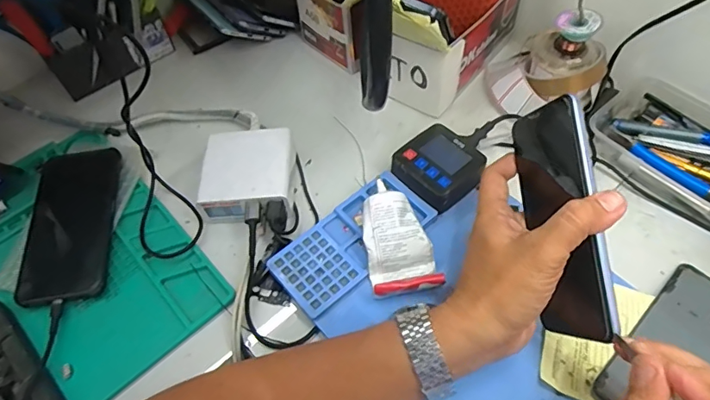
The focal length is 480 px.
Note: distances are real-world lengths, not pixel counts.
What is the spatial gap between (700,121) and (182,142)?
545mm

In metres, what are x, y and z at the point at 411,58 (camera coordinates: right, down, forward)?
(0.058, -0.146, 0.497)

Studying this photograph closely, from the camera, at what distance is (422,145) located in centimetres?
47.5

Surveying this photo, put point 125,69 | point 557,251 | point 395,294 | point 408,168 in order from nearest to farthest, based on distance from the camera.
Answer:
1. point 557,251
2. point 395,294
3. point 408,168
4. point 125,69

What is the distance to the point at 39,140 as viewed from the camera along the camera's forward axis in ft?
1.777

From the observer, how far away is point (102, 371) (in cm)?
39.8

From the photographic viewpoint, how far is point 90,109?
0.590 meters

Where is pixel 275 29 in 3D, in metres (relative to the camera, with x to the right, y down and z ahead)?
(-0.103, -0.220, 0.621)

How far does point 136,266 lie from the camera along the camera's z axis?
0.447 meters

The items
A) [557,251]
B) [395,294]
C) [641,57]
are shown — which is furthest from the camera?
[641,57]

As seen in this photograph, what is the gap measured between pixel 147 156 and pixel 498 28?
15.97 inches

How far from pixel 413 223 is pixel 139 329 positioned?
0.255 metres

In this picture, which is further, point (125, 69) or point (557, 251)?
point (125, 69)

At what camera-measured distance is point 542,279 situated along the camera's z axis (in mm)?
298

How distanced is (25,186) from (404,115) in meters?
0.412

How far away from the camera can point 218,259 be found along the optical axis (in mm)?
465

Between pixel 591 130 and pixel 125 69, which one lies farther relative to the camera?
pixel 125 69

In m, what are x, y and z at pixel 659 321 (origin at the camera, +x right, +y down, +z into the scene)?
(0.246, 0.098, 0.388)

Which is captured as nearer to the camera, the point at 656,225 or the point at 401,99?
the point at 656,225

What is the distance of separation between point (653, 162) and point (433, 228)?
228 mm

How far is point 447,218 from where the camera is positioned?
1.495 ft

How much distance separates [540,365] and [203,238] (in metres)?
0.319

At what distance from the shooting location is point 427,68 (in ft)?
1.634
